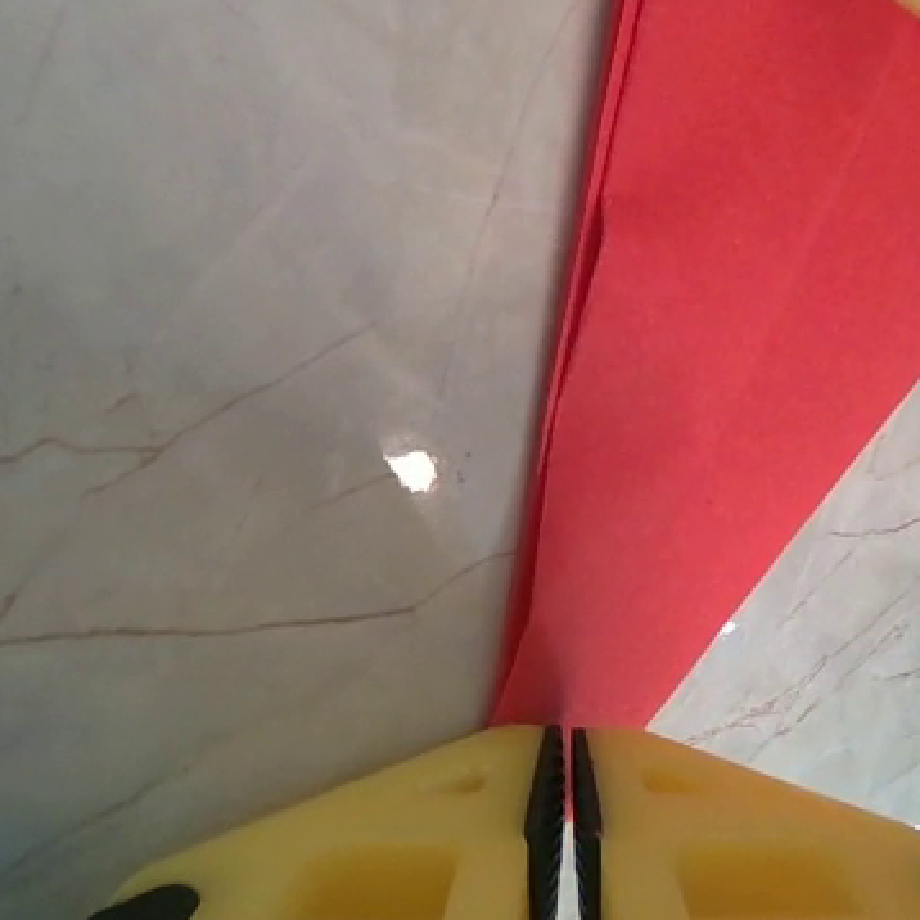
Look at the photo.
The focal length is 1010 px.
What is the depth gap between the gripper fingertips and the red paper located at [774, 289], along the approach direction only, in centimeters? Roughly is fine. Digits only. 2
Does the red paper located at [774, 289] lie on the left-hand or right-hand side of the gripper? right
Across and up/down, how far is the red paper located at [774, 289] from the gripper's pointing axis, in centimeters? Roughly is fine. right: 2 / up: 4
